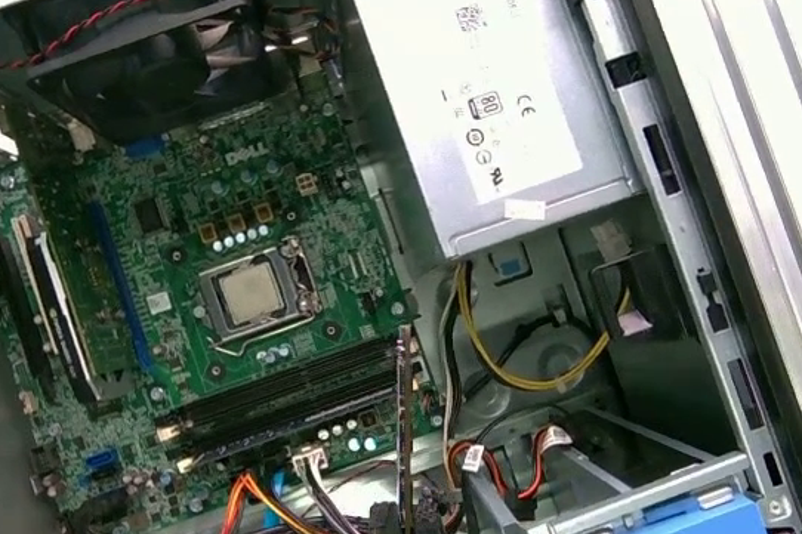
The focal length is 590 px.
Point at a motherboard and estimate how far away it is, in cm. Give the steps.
Location: (200, 306)
Opposite edges: (5, 346), (385, 239)
Size in the image = √((385 - 5)² + (346 - 239)²) = 395 px
Actual size ≈ 24.3 cm
Distance from the camera = focal length × actual size / size in the image = 590 × 24.3 / 395 = 36.3 cm
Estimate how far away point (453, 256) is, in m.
0.22
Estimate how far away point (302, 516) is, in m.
0.33
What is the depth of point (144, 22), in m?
0.22
